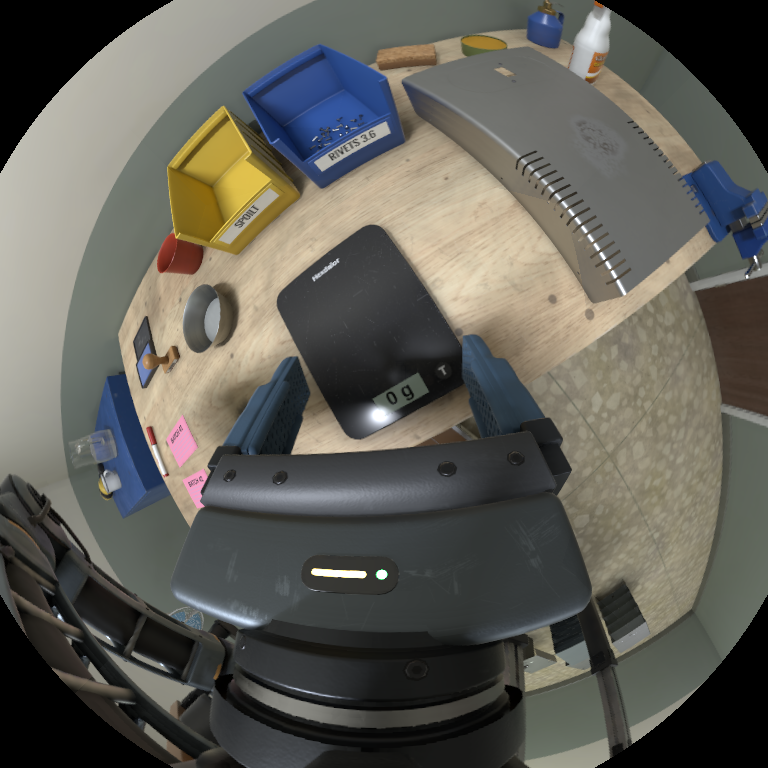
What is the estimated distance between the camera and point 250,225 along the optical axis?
305mm

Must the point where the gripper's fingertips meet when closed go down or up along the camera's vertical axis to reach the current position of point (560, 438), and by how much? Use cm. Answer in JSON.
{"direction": "down", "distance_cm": 2.8}

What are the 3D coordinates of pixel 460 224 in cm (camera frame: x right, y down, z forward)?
(9.1, -18.9, 26.5)

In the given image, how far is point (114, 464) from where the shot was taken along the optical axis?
664 millimetres

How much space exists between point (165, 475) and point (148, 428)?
0.13 m

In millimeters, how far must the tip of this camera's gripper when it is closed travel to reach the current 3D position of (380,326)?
144

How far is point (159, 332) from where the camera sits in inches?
17.06

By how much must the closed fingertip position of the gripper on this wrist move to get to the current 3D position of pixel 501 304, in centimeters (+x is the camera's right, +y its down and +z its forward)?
(13.3, -7.8, 11.3)

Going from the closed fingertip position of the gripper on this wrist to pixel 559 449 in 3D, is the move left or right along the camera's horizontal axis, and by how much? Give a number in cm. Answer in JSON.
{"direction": "right", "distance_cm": 5.6}

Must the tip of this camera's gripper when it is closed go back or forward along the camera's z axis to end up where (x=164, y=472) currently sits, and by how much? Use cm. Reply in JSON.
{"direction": "forward", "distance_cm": 32.1}

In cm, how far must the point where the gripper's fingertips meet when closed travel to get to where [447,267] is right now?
18.9

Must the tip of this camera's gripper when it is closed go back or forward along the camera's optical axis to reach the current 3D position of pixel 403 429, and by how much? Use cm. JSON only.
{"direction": "forward", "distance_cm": 16.0}

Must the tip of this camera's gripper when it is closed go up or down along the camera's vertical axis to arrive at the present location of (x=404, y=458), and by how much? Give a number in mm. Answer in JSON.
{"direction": "down", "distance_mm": 30}

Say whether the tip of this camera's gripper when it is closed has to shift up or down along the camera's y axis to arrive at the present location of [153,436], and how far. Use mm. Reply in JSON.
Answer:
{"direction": "down", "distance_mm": 143}

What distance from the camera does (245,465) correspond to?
2.69 inches

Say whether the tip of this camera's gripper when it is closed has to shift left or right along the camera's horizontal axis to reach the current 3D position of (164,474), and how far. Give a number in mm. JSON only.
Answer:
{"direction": "left", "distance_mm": 550}

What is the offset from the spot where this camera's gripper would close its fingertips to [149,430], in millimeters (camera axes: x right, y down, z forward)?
(-588, 128, 318)

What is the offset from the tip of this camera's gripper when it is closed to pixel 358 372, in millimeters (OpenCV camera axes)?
(-28, -2, 147)
